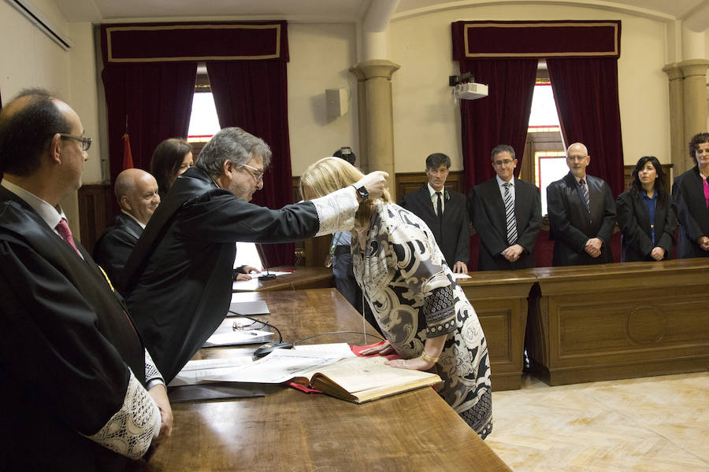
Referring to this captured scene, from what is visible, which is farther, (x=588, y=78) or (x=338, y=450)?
(x=588, y=78)

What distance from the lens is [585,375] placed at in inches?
168

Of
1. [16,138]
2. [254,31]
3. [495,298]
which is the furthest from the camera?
[254,31]

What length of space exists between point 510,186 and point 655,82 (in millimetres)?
3488

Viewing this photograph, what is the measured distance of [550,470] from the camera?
2953 mm

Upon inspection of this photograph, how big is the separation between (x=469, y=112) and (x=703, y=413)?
3920 millimetres

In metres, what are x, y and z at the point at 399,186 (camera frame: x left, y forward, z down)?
(-0.47, 6.85, -0.53)

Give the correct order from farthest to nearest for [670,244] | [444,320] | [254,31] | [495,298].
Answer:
[254,31], [670,244], [495,298], [444,320]

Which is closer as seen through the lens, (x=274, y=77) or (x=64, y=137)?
(x=64, y=137)

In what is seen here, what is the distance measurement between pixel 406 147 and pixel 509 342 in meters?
3.18

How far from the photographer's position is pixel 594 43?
695 cm

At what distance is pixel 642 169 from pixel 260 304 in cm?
348

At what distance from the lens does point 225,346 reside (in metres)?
2.15

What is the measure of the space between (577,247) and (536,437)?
1.83m

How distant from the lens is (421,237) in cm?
174

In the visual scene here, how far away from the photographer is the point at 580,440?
331 cm

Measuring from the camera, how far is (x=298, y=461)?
3.84 ft

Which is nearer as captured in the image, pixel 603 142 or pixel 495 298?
pixel 495 298

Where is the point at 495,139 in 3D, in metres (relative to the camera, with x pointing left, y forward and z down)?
(-1.49, 6.83, -1.02)

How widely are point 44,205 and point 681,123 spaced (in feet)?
24.2

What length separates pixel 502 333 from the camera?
4.14 m

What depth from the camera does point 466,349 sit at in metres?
1.84

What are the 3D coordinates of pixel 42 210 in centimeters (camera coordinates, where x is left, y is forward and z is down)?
(55, 115, -5)
